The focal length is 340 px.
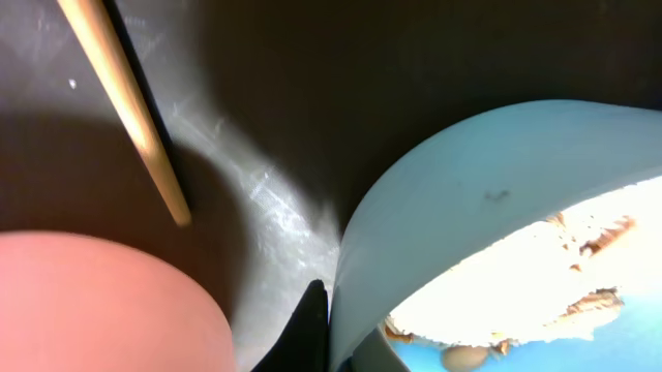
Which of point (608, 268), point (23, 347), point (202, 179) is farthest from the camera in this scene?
point (608, 268)

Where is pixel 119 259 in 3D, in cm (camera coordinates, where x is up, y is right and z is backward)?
(-2.1, -5.9, -9.4)

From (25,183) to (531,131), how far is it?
12.2 cm

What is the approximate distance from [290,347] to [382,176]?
50 millimetres

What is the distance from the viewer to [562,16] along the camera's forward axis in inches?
2.87

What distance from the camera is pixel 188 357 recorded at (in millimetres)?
86

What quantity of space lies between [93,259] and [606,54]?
0.457 feet

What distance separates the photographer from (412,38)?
0.073m

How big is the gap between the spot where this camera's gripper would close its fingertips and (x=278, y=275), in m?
0.026

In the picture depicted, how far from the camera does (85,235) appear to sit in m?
0.097

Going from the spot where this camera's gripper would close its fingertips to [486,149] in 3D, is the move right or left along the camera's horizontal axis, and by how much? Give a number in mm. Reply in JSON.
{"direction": "right", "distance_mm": 33}

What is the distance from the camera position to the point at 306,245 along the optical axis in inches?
4.21

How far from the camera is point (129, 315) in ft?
0.267

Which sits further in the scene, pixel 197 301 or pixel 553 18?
pixel 197 301

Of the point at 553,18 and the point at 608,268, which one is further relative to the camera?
the point at 608,268

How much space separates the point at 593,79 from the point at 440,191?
5.2 cm

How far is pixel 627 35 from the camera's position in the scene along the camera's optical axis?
76mm

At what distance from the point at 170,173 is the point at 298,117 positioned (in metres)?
0.037

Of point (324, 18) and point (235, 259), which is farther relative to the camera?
point (235, 259)

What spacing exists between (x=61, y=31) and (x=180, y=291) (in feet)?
0.236

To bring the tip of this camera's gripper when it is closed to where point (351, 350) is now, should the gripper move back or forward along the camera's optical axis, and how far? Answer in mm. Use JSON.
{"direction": "back", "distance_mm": 29}

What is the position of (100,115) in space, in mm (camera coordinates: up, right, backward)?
(16, -53, -77)

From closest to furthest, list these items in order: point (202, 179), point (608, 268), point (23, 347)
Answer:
point (23, 347) → point (202, 179) → point (608, 268)

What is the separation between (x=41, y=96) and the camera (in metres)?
0.074

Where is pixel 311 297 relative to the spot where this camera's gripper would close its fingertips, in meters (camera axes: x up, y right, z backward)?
(0.007, -0.004, 0.011)

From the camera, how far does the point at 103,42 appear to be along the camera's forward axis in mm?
67

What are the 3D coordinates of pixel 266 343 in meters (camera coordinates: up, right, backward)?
(-0.066, -0.025, -0.138)
